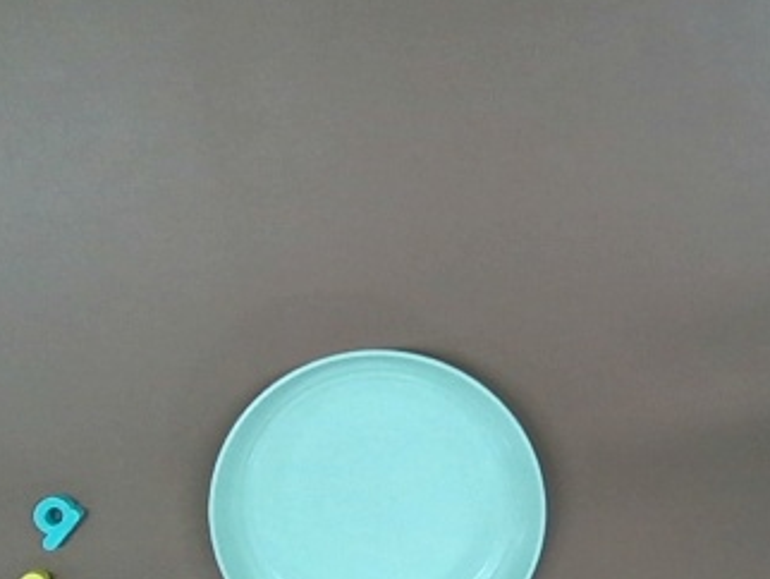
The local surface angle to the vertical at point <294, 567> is 83°.
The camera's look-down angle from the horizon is 84°.
